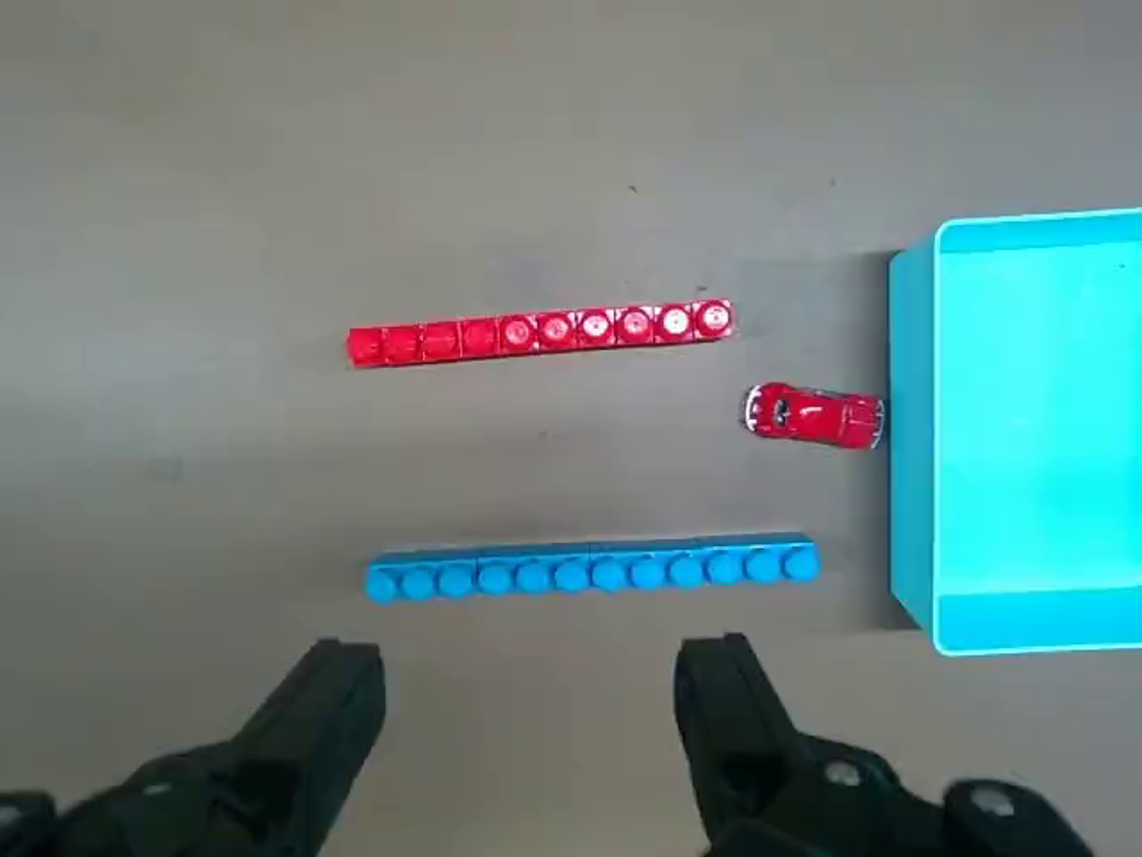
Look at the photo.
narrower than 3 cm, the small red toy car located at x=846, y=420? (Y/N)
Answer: N.
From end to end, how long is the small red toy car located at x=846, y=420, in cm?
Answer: ~11.3 cm.
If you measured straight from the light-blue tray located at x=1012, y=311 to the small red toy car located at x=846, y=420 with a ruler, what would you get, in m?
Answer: ~0.169 m.
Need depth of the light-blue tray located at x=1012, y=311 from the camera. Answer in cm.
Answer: ~57.6 cm.
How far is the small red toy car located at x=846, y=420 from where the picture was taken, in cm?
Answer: ~57.4 cm.
